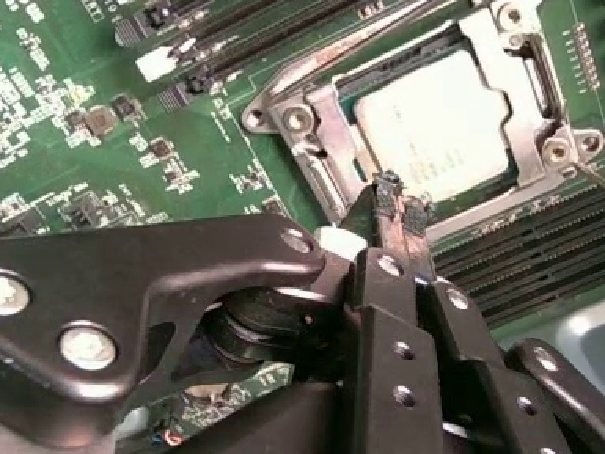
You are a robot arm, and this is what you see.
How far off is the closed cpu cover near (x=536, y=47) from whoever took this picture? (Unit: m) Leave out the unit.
0.185
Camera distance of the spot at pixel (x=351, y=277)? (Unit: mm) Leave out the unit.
123
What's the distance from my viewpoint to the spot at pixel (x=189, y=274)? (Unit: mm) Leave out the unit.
97
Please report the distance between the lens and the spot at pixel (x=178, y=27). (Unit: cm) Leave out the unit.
18.0
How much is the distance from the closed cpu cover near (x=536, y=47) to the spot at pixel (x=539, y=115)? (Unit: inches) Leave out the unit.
0.8
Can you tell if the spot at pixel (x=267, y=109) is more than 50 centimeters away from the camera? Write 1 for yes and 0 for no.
0
